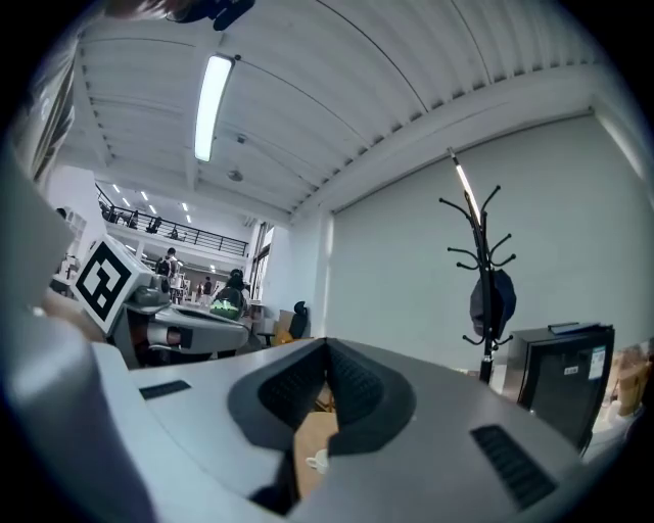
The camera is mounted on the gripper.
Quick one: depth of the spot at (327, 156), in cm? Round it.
175 cm from the camera.
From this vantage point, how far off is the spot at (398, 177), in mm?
Looks like 1549 mm.
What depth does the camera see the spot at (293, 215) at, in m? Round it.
2.99 m or so.
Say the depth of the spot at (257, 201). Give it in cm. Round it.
Around 270 cm.
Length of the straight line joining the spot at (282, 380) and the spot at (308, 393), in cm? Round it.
I get 3 cm.
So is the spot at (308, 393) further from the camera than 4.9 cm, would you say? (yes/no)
yes
